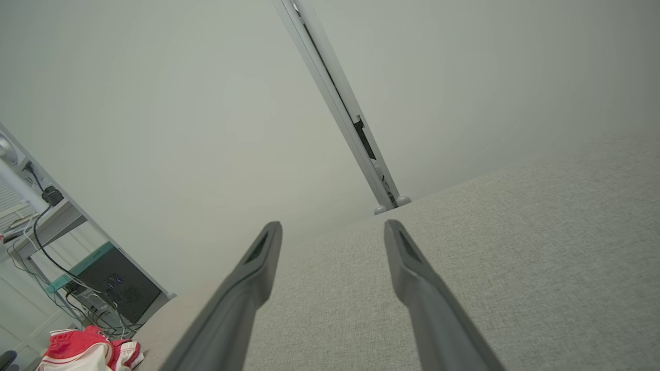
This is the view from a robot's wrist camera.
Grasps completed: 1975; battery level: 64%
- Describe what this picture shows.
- A tilted view past a gripper's two fingers shows a grey fabric-like surface against a plain pale wall, with a pale upright strip in the middle and cables, a dark box and a red and white cloth at the lower left.
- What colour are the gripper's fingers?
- Dark grey.
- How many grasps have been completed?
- 1975 grasps
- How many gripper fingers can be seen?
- Two gripper fingers can be seen.
- Is it the garment seen at (87, 352) or the dark computer case seen at (111, 288) that's closer to the camera?
- The garment.
